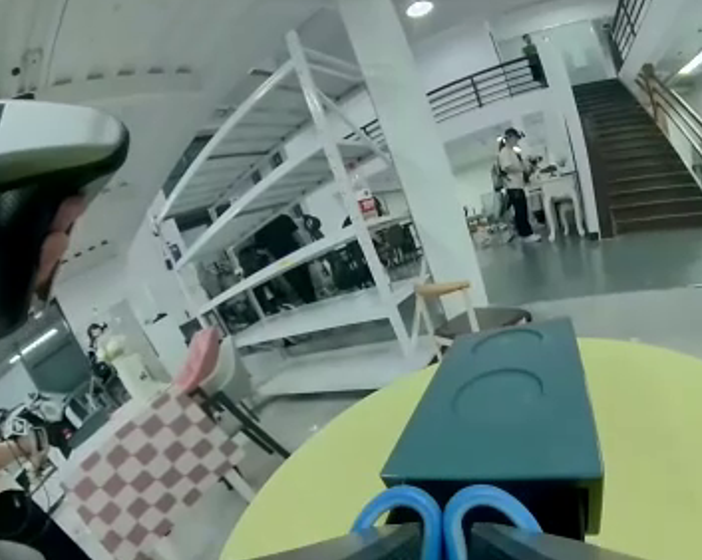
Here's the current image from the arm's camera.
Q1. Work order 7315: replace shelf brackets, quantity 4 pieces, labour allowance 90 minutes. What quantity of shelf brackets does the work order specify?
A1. 4 pieces

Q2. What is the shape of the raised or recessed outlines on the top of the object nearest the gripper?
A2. Curved, circular arcs

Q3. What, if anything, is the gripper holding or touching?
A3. The gripper appears to be at the near end of a dark box, although it is not clear whether it is touching it.

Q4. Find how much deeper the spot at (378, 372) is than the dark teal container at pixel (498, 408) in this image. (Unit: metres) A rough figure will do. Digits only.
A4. 1.7

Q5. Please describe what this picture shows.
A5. The picture shows a wide-angle view of an indoor space with a dark teal box on a yellow table in front of blue-tipped gripper fingers, with white shelving, a staircase and several people in the background.

